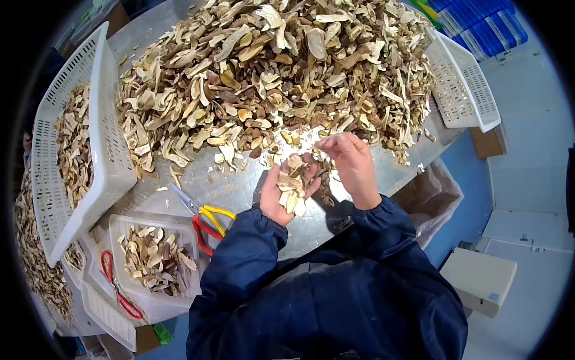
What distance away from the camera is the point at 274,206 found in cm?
33.9

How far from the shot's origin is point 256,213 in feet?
1.073

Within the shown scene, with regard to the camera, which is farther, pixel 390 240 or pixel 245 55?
pixel 390 240

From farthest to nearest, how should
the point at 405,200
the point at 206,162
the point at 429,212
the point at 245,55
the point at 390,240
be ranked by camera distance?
the point at 405,200, the point at 429,212, the point at 206,162, the point at 390,240, the point at 245,55

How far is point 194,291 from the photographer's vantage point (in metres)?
0.341

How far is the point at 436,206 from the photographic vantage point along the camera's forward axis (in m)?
0.659

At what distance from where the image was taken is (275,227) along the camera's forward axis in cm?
31.4

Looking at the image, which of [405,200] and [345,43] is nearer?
[345,43]

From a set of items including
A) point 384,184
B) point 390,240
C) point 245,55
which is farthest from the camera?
point 384,184

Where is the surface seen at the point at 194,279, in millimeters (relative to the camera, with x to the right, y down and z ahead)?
(-218, 223, 348)

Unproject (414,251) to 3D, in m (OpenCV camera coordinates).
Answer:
(0.244, 0.135, 0.280)

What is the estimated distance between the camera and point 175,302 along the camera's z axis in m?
0.329

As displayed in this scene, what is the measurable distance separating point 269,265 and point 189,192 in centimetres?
22.5

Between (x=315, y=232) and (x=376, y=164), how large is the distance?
236mm

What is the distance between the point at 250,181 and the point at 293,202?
0.104m

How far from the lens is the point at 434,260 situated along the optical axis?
1454 mm

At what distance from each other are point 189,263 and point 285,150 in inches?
12.57

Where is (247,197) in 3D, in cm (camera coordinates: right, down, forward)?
(-8.3, 3.5, 38.5)

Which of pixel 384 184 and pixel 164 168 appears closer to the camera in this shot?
pixel 164 168

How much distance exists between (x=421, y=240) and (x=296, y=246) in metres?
0.455

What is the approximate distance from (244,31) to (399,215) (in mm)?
411

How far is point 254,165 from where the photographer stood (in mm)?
387

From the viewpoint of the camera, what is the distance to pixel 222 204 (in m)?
0.376
